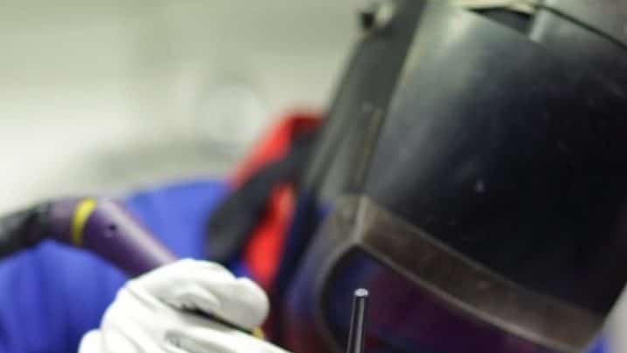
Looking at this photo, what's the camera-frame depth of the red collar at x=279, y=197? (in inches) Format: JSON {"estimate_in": 41.4}
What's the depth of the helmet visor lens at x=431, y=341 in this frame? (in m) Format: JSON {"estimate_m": 0.829}
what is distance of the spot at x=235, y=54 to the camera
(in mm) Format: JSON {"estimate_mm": 1412}
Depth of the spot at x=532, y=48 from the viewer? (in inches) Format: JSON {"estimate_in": 30.9}
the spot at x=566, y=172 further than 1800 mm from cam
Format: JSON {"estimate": false}
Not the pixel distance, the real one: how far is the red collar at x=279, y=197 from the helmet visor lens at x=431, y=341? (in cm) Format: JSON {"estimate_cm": 25.9}
